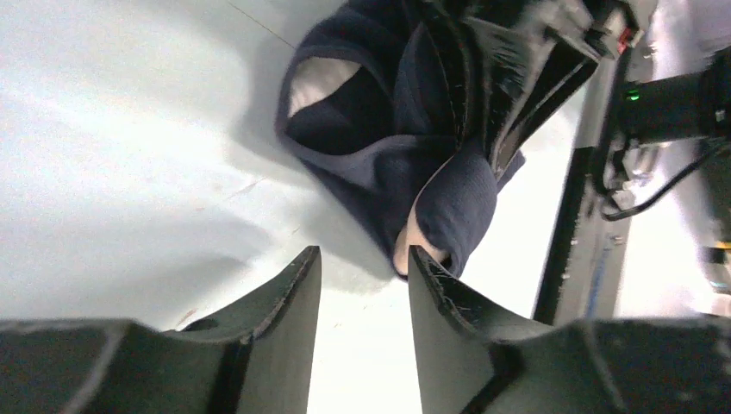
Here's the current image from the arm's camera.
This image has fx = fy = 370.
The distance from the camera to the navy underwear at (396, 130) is nineteen centimetres.
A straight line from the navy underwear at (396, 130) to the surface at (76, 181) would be thirteen centimetres long.
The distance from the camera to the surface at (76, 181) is twelve centimetres.
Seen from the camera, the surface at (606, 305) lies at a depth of thirty-seven centimetres.
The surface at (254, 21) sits fifteen centimetres from the camera.
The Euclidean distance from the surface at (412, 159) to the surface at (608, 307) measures thirty-two centimetres.
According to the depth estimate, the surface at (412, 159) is eighteen centimetres from the camera.
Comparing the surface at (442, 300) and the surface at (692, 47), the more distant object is the surface at (692, 47).
